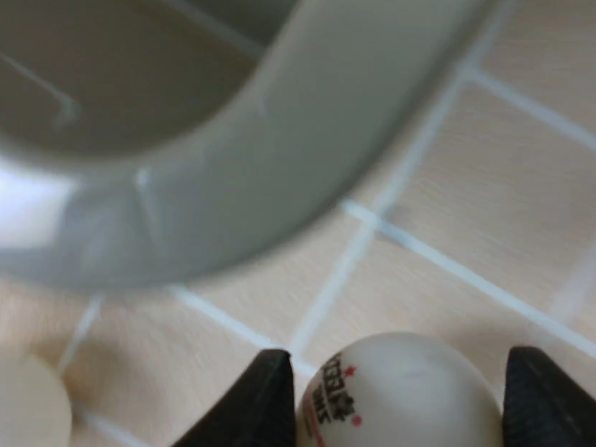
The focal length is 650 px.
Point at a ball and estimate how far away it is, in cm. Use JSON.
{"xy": [399, 408], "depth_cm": 10.5}
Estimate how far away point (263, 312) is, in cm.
15.3
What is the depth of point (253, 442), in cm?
8.9
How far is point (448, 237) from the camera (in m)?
0.147
